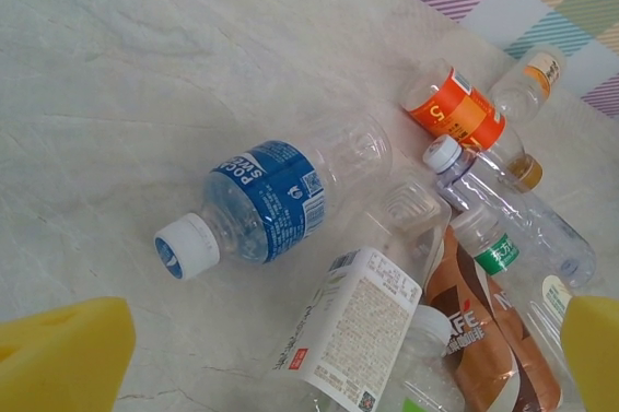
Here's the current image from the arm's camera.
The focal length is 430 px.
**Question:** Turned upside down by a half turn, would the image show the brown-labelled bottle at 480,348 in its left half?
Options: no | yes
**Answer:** yes

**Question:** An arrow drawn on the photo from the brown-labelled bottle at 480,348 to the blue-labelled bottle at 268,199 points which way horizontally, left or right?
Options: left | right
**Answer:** left

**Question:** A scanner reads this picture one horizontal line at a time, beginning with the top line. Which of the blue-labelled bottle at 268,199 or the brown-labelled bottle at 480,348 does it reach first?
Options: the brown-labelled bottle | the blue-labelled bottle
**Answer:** the blue-labelled bottle

